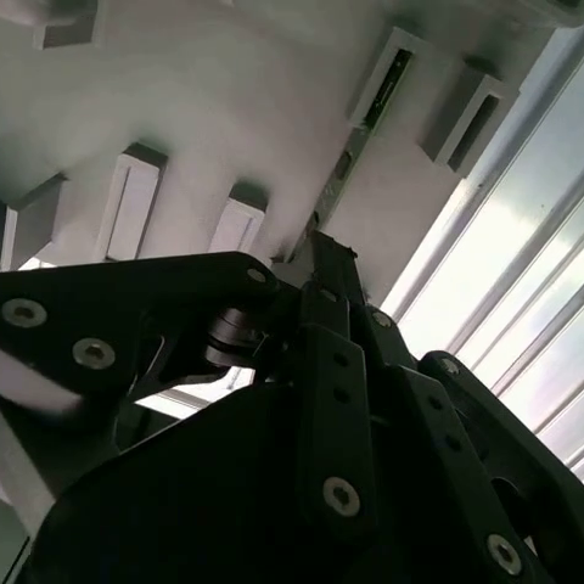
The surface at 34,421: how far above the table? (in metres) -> 0.158 m
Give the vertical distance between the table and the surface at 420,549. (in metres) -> 0.167 m
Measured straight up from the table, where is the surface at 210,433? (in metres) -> 0.156 m
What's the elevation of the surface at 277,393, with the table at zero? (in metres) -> 0.142 m
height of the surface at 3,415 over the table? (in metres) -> 0.158 m
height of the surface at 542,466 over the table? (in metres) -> 0.144 m
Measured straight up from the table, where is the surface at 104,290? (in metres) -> 0.134 m
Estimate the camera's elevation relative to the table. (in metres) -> 0.209 m
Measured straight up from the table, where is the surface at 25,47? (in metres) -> 0.000 m
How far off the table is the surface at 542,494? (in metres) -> 0.148 m
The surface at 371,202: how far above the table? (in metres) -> 0.000 m
